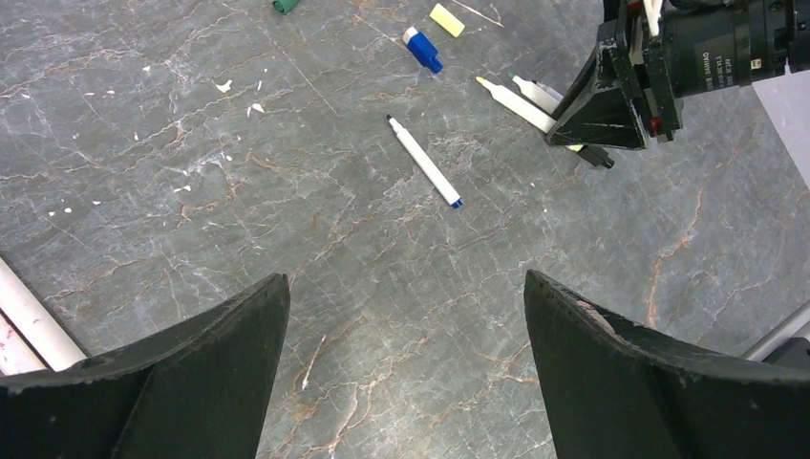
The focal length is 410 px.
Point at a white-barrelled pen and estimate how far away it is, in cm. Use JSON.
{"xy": [409, 142], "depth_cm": 30.8}
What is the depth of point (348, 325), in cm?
26.5
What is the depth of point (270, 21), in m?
0.301
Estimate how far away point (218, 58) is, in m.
0.279
